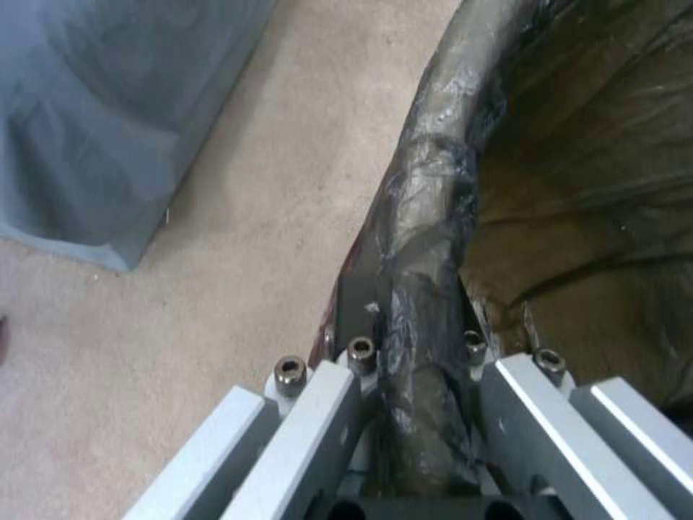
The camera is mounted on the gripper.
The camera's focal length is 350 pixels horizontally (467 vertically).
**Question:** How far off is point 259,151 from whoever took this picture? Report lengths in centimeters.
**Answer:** Around 69.1 centimeters.

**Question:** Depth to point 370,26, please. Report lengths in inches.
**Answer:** Around 33.5 inches.

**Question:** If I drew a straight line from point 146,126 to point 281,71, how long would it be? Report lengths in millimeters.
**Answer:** Around 396 millimeters.

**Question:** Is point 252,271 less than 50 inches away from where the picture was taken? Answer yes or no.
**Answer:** Yes.

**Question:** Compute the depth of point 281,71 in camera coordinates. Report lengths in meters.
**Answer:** Around 0.793 meters.

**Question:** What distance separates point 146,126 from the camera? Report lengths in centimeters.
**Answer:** Around 46.4 centimeters.

